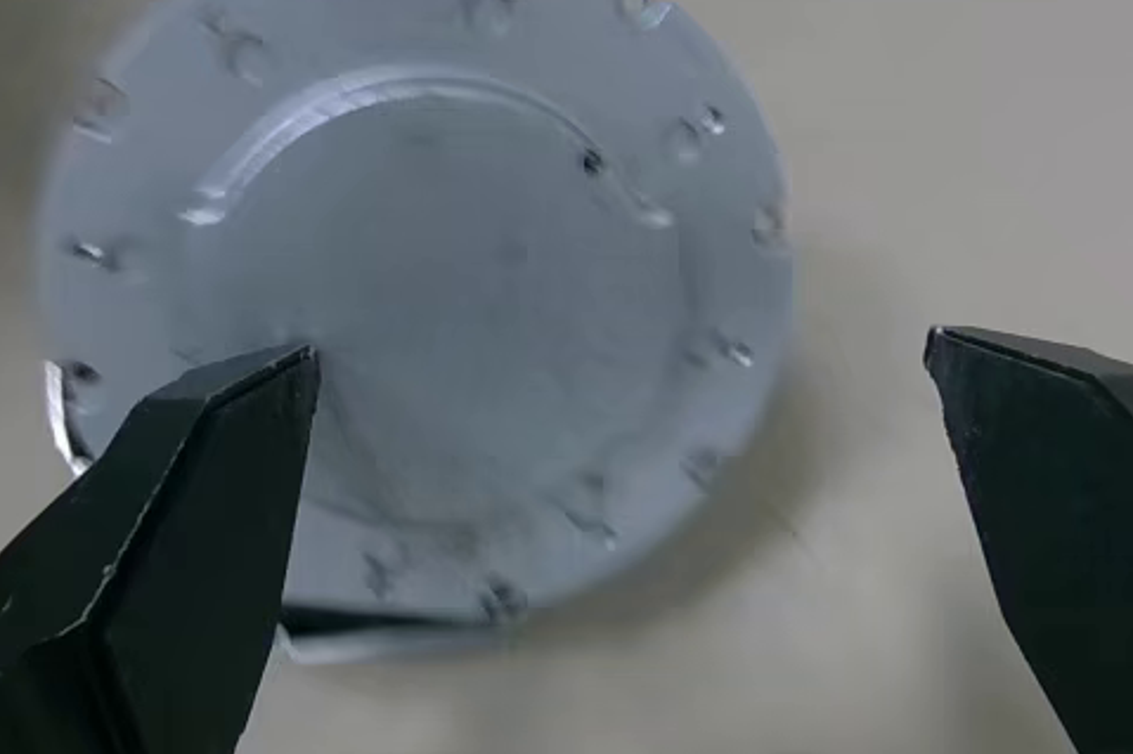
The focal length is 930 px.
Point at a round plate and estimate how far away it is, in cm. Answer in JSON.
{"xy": [419, 147], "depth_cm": 10.7}
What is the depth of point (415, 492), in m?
0.114
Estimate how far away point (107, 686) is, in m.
0.059
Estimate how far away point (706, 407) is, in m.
0.116
